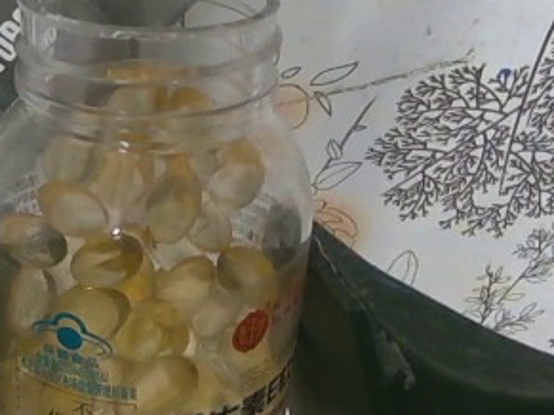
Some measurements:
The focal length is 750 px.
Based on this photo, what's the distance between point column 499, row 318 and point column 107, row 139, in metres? About 0.163 m.
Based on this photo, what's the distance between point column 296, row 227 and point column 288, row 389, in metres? About 0.033 m.
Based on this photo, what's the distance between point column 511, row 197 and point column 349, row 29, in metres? About 0.066 m.
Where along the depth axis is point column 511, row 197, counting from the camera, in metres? Maybe 0.196 m.
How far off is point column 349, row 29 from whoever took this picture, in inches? Roughly 6.2 in from the viewpoint.
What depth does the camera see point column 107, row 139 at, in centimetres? Depth: 9.4 cm.
